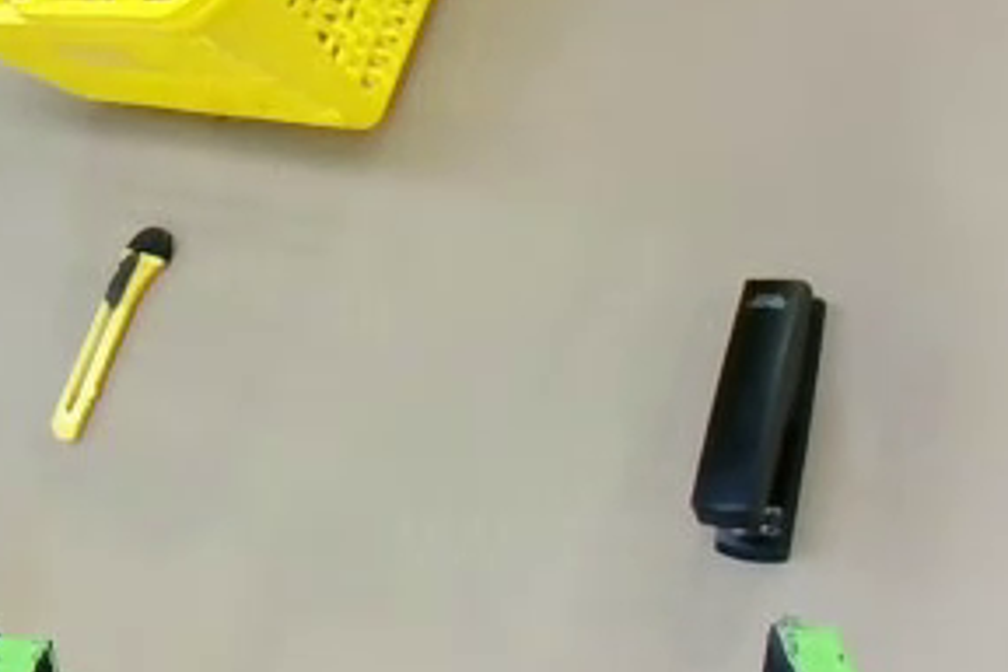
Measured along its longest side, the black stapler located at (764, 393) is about 12.0 centimeters.
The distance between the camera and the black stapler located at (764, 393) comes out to 50.5 centimeters.
